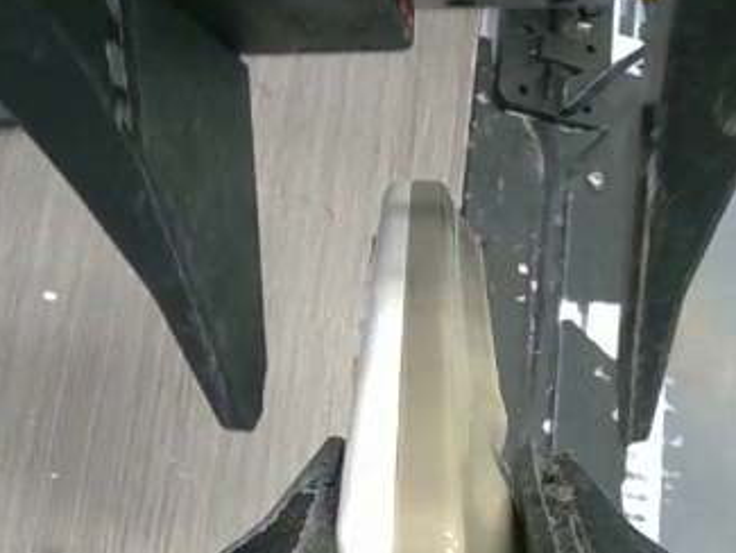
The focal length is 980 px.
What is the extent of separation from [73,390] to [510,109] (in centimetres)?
27.9

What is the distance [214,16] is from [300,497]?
103 mm

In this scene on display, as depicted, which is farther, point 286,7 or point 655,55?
point 286,7

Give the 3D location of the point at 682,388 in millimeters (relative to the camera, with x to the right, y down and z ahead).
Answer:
(178, 63, 535)

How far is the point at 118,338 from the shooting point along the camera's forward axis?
1.508ft

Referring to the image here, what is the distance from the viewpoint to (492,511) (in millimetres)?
113

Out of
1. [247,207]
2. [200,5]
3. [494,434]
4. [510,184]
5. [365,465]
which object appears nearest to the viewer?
[365,465]

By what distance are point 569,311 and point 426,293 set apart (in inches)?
15.20

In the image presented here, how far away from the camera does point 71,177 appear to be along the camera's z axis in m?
0.164

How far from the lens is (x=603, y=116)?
568mm

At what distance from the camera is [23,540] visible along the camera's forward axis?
42.3 centimetres

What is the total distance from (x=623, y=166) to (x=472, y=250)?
0.404m

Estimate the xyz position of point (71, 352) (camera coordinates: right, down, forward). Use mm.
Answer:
(-131, 35, 452)

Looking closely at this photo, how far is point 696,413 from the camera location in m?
0.533

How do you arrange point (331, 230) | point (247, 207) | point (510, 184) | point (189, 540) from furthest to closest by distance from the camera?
1. point (510, 184)
2. point (331, 230)
3. point (189, 540)
4. point (247, 207)

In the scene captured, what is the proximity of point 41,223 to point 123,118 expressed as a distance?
0.330 meters

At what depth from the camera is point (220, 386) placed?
7.53 inches

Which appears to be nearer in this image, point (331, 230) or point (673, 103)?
point (673, 103)

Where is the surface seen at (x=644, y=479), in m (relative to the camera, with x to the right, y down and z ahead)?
(0.149, 0.109, 0.511)

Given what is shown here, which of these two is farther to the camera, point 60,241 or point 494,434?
point 60,241

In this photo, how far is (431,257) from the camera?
16.8cm

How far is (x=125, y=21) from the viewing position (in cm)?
15.9

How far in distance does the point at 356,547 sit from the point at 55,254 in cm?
39.0
